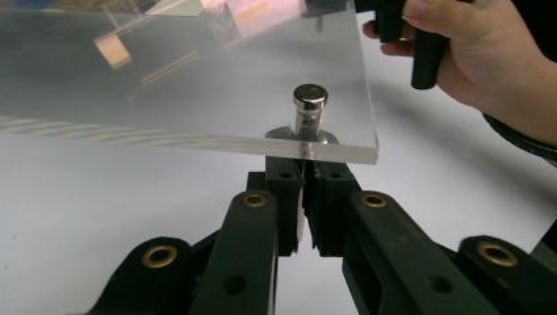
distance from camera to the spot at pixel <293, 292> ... 15.5 cm.
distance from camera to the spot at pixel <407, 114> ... 31.5 cm.
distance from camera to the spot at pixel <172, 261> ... 5.7 cm.
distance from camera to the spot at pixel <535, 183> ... 31.0 cm.
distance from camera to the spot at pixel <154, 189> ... 16.6 cm.
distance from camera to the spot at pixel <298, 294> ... 15.5 cm.
